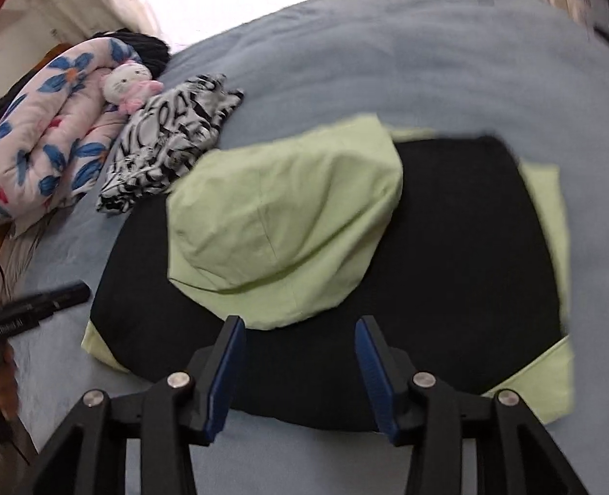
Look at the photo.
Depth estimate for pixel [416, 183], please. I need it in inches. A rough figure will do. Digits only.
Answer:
10
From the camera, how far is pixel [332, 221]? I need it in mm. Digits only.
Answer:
233
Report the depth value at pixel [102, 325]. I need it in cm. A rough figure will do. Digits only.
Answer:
34
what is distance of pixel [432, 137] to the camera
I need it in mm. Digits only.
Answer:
287
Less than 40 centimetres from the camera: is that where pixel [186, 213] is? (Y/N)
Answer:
Y
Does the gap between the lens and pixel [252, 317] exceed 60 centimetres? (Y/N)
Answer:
N
